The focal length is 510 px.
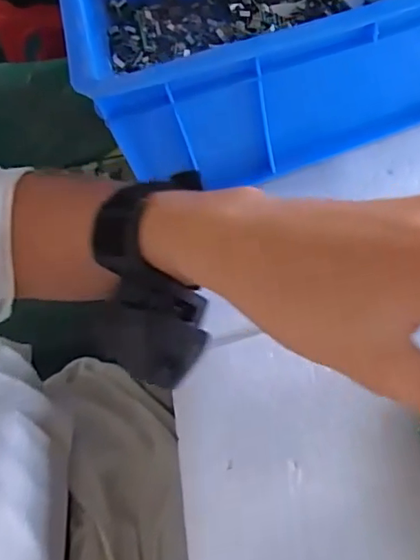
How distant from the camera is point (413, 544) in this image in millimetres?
263

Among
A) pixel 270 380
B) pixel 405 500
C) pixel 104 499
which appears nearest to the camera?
pixel 405 500

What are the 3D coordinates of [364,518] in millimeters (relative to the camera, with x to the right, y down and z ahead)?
(76, 105, 273)

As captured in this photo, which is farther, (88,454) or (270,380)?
(88,454)

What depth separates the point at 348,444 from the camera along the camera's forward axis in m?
0.282

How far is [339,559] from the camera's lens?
0.893ft

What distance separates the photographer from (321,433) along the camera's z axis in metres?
0.287

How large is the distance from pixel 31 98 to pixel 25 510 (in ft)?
3.226

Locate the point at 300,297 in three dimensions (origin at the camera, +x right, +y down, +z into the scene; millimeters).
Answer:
(36, 5, 201)

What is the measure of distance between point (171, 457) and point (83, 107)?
34.87 inches

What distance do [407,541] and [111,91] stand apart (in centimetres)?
25.3

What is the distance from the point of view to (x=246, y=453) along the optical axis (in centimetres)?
29.3

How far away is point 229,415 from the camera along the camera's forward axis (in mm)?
298

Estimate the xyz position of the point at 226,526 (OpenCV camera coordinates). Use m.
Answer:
(0.012, 0.108, 0.287)

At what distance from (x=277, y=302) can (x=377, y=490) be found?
0.124 m

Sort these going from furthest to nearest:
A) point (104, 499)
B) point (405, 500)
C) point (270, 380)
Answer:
point (104, 499), point (270, 380), point (405, 500)

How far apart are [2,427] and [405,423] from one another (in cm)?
20.5

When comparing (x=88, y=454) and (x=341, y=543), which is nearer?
(x=341, y=543)

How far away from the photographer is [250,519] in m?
0.286

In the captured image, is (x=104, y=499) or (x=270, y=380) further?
(x=104, y=499)

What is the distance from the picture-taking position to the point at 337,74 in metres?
0.310

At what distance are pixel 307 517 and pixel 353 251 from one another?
0.505 feet

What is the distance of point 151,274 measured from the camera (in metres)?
0.257
